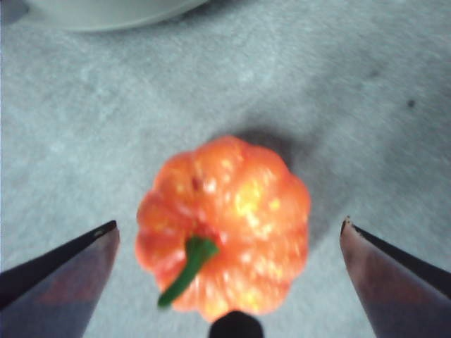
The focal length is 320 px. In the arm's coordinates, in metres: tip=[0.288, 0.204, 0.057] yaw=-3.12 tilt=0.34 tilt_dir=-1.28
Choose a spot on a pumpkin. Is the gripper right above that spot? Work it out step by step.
Pumpkin: pixel (224, 225)
Going straight down, the gripper lands at: (230, 229)
Offset right in the image ≈ -0.003 m
Offset up in the image ≈ 0.002 m
Image right, in the arm's axes = (cos(yaw), sin(yaw)) = (cos(-3.12), sin(-3.12)) = (-1.000, -0.022)
Image up, in the arm's axes = (-sin(yaw), cos(yaw)) = (0.022, -1.000)
Move = offset right × image right + offset up × image up = -0.003 × (-1.000, -0.022) + 0.002 × (0.022, -1.000) = (0.003, -0.002) m
New position = tip + move = (0.288, 0.204) + (0.003, -0.002) = (0.291, 0.202) m
Distance to move = √(0.003² + (-0.002)²) = 0.004 m
Lined up (within 0.02 m)? 0.004 < 0.02, so yes
